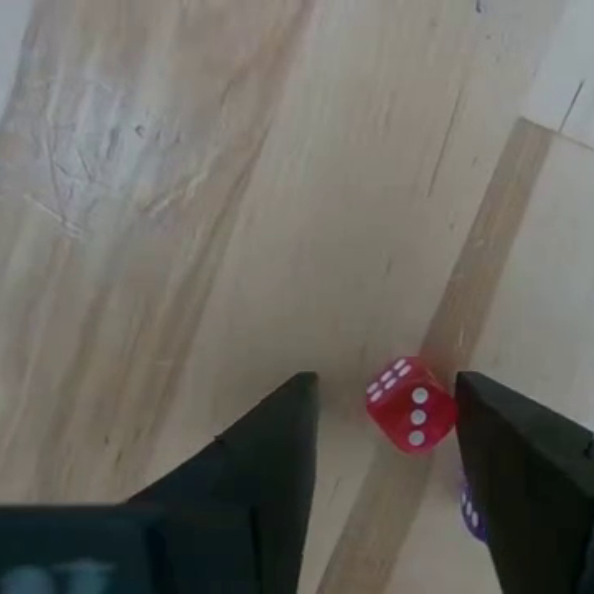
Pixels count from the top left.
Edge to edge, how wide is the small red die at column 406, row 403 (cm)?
1.8 centimetres.

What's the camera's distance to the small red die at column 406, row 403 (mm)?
105 millimetres.

